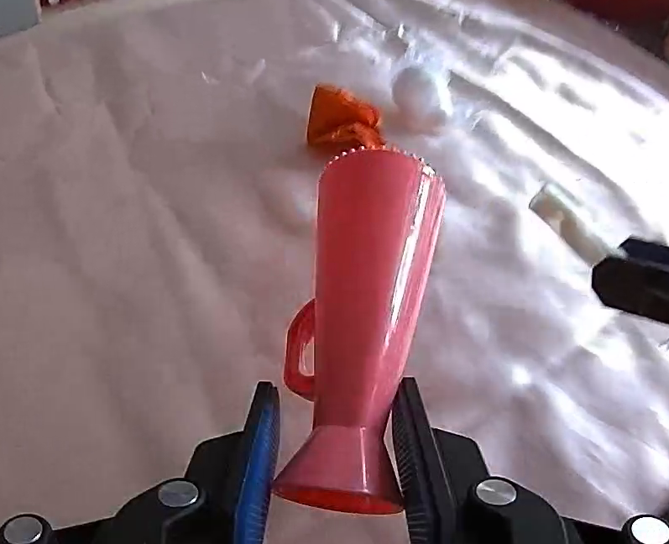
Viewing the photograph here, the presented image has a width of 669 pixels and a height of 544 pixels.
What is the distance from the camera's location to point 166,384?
18.9 cm

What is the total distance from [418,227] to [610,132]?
28.7 cm

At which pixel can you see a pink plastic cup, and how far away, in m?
(374, 306), 0.110 m

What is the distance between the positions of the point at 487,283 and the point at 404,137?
114mm

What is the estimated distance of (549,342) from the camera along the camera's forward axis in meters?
0.21

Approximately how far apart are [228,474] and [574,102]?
371 mm

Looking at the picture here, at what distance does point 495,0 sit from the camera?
476mm

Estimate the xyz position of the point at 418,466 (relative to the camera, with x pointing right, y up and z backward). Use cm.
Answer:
(1.4, -3.3, -8.3)

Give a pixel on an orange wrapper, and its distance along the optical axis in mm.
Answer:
(341, 118), 274 mm

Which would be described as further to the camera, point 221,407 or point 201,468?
point 221,407

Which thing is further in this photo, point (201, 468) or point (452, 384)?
point (452, 384)

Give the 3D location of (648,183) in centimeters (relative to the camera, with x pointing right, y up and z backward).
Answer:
(20.6, 5.8, -29.2)

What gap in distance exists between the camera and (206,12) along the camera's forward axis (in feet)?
1.36

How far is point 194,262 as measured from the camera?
229 mm

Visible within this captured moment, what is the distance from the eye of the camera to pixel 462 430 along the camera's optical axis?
0.18 m

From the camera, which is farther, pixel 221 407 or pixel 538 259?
pixel 538 259

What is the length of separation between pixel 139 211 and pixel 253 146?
0.08 meters

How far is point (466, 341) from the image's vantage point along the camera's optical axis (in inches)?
8.28

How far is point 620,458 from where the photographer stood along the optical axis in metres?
0.17

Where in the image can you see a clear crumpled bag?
[420,91]
